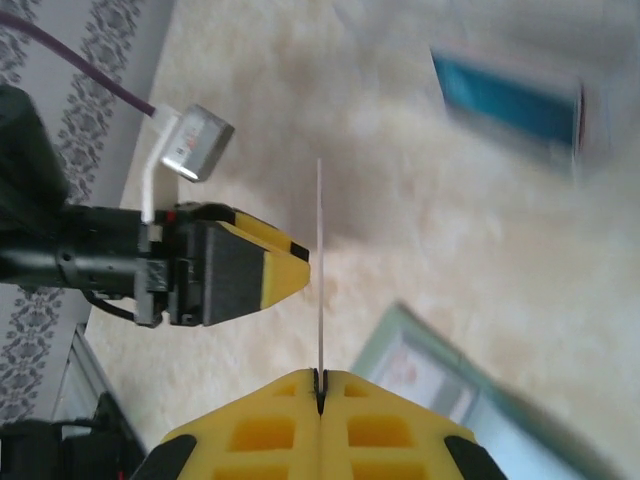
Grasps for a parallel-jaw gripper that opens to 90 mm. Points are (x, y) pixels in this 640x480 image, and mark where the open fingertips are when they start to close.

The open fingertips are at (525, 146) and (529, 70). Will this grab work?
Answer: Yes

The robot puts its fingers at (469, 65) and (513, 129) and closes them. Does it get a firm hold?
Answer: No

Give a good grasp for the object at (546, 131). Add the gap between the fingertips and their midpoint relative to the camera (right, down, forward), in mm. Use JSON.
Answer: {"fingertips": [[483, 128], [520, 69]], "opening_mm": 35, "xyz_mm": [100, -80, 216]}

